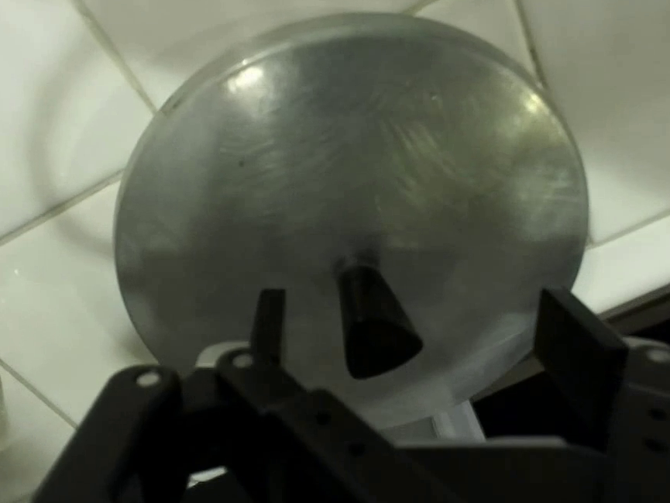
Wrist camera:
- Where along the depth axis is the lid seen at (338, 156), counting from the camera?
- Approximately 6 inches
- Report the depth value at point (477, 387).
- Approximately 8 inches
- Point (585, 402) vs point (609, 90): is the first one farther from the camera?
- No
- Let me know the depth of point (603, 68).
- Approximately 7 inches
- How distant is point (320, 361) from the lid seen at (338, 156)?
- Approximately 3 inches
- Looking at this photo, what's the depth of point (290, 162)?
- Approximately 6 inches
